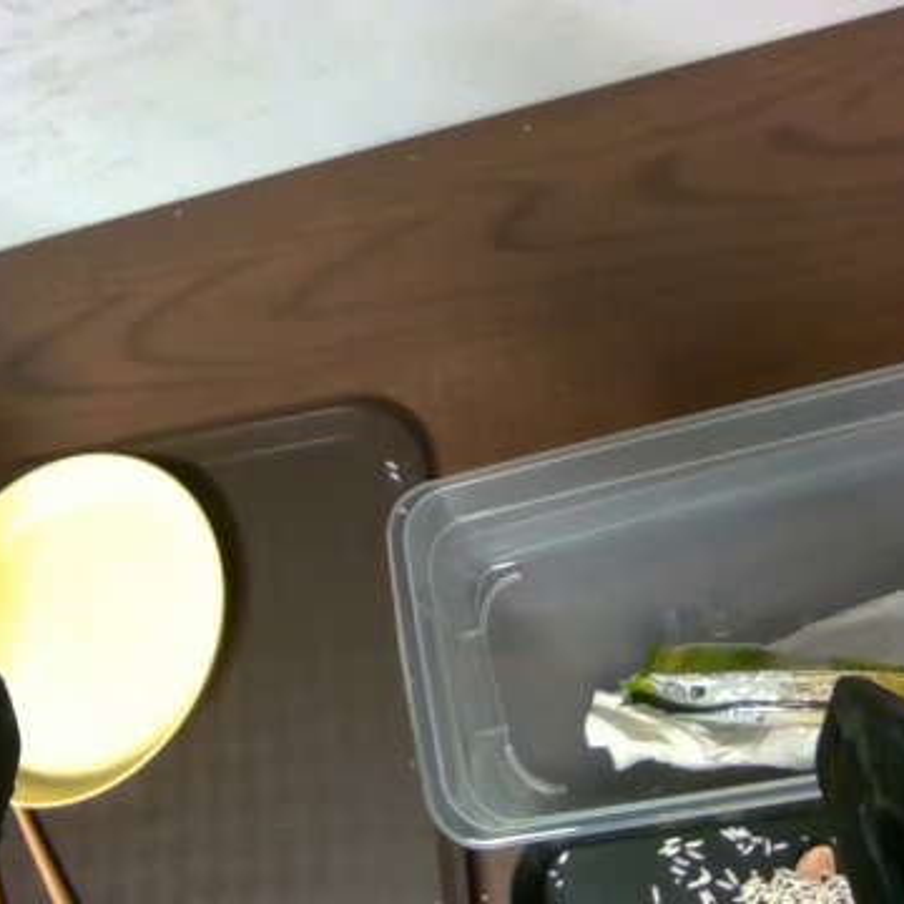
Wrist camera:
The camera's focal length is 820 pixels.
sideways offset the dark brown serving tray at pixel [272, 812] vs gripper 7 centimeters to the left
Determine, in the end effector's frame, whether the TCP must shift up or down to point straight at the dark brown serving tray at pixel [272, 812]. Down
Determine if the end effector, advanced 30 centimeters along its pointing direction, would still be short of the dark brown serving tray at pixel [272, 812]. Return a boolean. False
